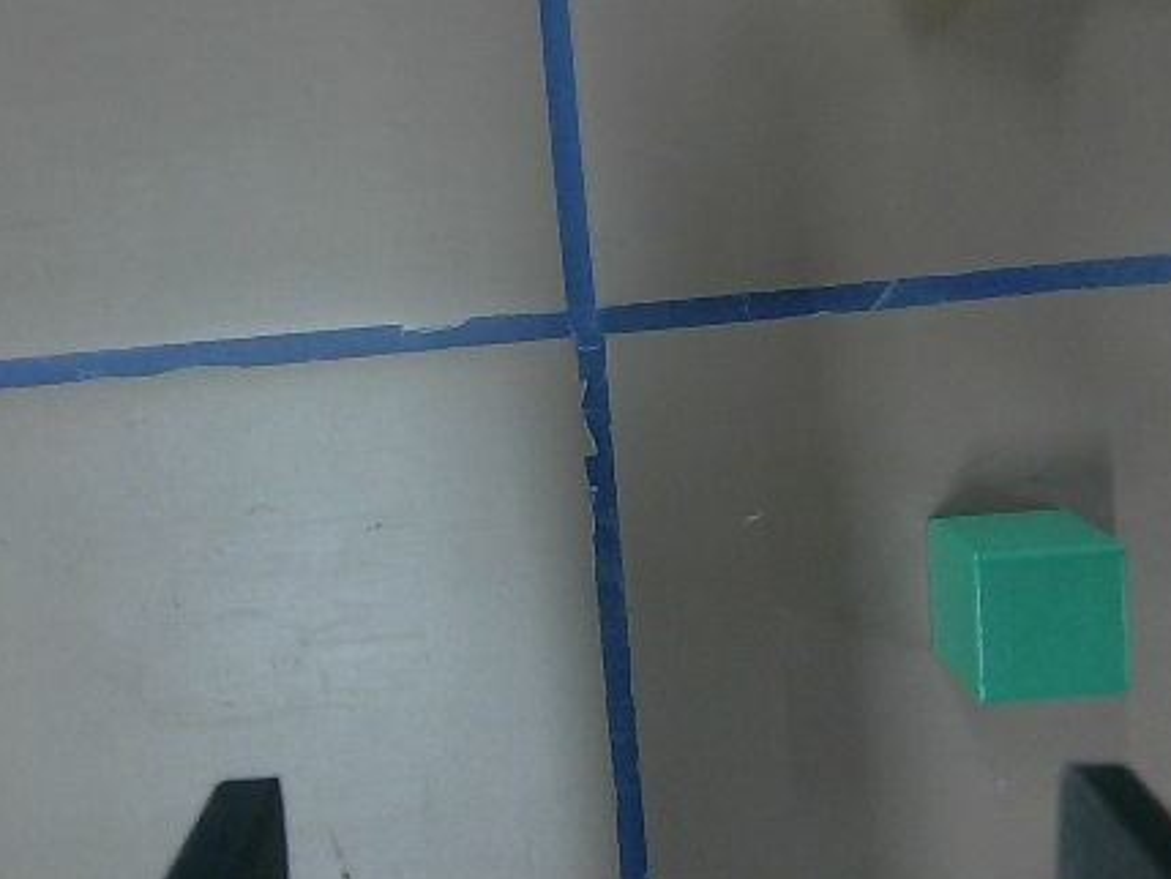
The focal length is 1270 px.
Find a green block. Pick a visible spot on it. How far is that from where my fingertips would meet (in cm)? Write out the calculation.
Where the fingertips would meet: pixel (662, 800), depth ≈ 16.0 cm
Green block: pixel (1027, 585), depth ≈ 39.5 cm
Ahead = object depth - fingertip depth = 39.5 - 16.0 = 23.5 cm
Right of the fingertips ≈ 13.2 cm
Down from the fingertips ≈ 1.7 cm
Straight-line distance = sqrt(ahead^2 + right^2 + down^2) = sqrt(23.5^2 + 13.2^2 + 1.7^2) = 27.0 cm
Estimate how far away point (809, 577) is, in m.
0.445
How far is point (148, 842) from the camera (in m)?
0.452
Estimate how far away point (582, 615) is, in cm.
44.5
